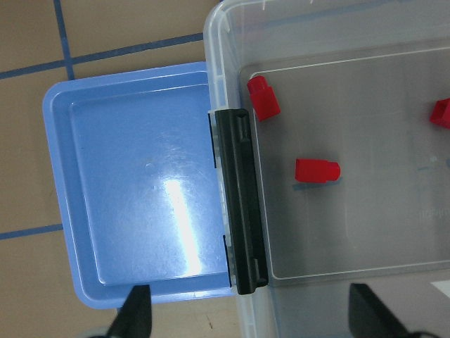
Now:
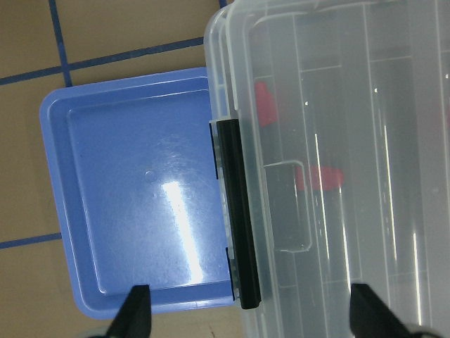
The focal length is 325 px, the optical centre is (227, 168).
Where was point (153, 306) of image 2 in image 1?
[153, 298]
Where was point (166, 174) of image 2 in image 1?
[166, 166]
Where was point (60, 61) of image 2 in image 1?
[63, 55]
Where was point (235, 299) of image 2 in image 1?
[232, 286]
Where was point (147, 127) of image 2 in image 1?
[147, 120]
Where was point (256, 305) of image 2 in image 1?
[252, 291]
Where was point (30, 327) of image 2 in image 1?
[31, 317]
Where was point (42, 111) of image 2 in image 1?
[45, 104]
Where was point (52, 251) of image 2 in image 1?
[53, 241]
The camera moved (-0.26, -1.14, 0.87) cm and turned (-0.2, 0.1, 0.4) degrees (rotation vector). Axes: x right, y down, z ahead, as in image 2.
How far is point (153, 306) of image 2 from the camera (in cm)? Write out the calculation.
Match in image 1: (153, 298)
Lens distortion: small
Without the rotation = (153, 298) rotated by (0.2, -0.1, -0.4) degrees = (153, 297)
Parallax in y = 297 - 306 = -9 px, too small to triangulate
Depth: about 47.1 cm
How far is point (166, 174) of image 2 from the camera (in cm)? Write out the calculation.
Match in image 1: (166, 166)
Lens distortion: small
Without the rotation = (166, 166) rotated by (0.2, -0.1, -0.4) degrees = (165, 165)
Parallax in y = 165 - 174 = -9 px, too small to triangulate
Depth: about 47.4 cm
